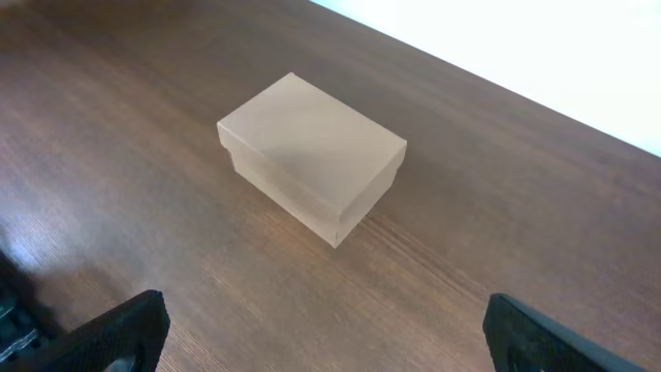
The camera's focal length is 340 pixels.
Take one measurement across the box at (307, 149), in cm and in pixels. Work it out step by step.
True span ≈ 15.9 cm
Edge pixels: (270, 198), (343, 104)
Span in the image = √((343 − 270)² + (198 − 104)²) = 119 px
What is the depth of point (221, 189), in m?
0.482
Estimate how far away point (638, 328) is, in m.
0.401
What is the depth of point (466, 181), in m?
0.509
